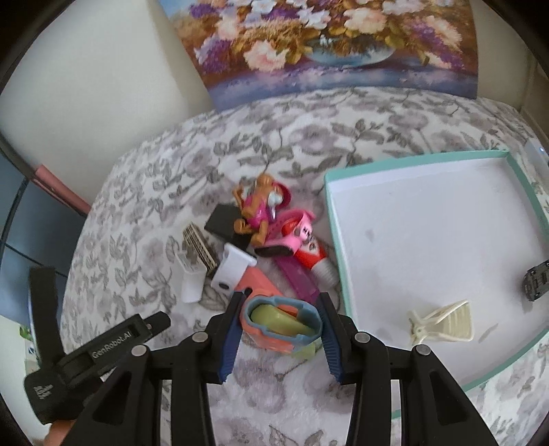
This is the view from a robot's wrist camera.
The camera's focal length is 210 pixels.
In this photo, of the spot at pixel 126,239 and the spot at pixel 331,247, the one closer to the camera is the spot at pixel 331,247.
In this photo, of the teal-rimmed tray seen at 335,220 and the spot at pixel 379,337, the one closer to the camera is the spot at pixel 379,337.
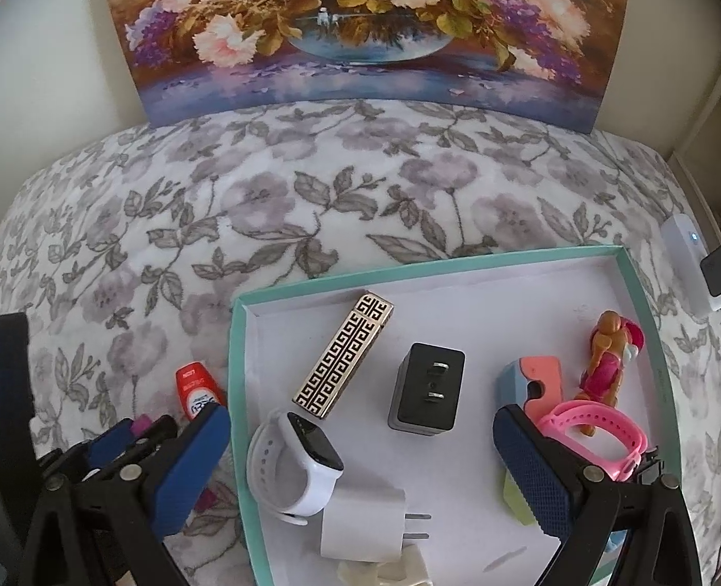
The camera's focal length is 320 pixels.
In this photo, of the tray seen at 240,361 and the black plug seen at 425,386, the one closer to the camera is the black plug.
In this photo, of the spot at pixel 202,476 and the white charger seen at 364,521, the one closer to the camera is the spot at pixel 202,476.
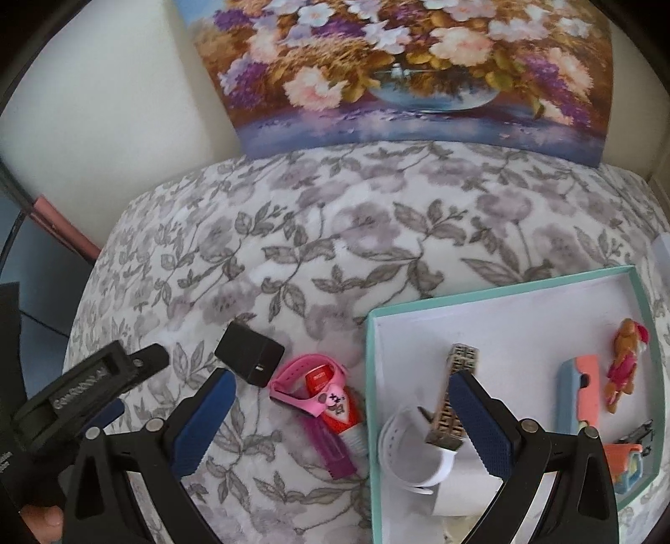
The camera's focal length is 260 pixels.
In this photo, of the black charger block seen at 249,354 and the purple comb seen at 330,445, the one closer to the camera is the purple comb.
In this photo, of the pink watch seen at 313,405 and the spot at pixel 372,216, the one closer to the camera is the pink watch seen at 313,405.
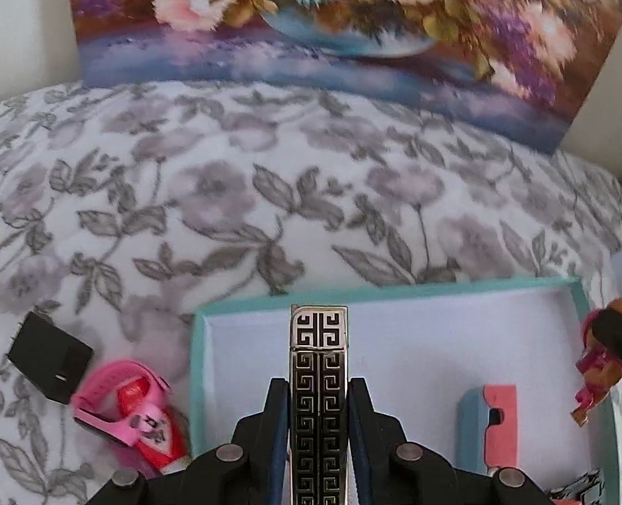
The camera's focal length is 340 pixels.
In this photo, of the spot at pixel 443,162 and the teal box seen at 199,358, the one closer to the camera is the teal box seen at 199,358.
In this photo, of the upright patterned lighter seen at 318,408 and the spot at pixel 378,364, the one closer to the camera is the upright patterned lighter seen at 318,408.
